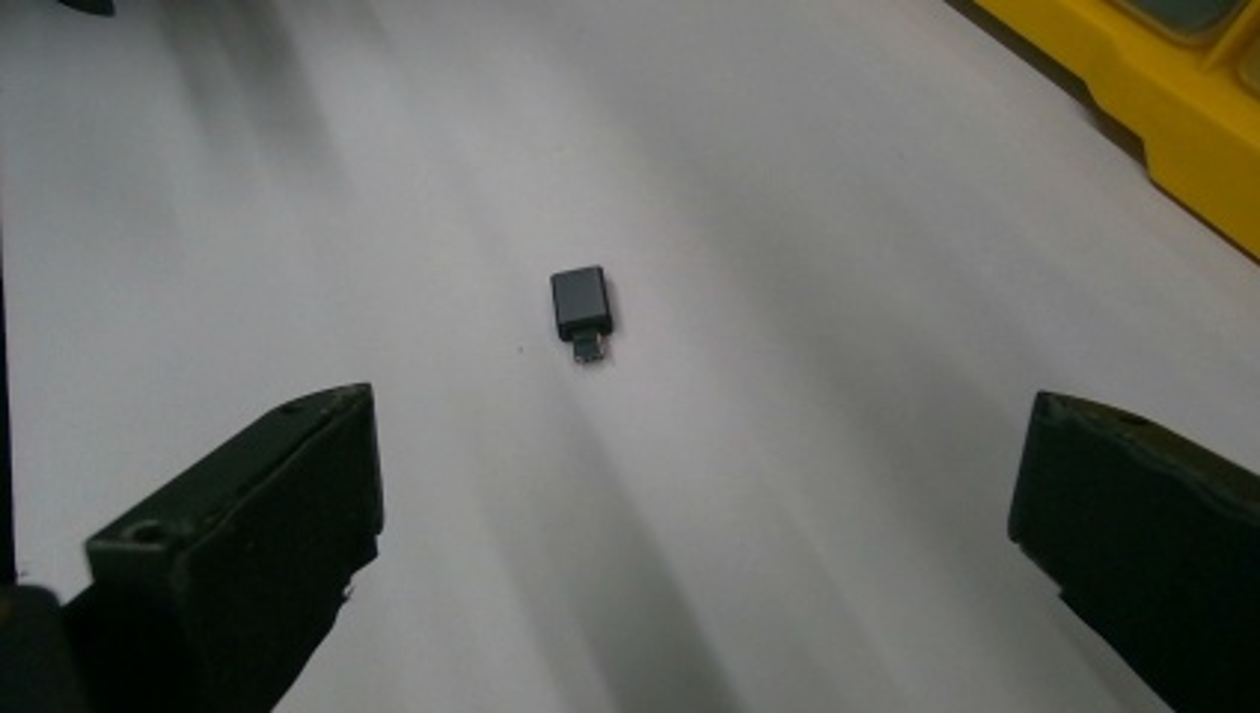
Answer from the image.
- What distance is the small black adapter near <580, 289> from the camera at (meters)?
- ~0.173m.
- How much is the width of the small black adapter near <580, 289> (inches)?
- ~0.6in.
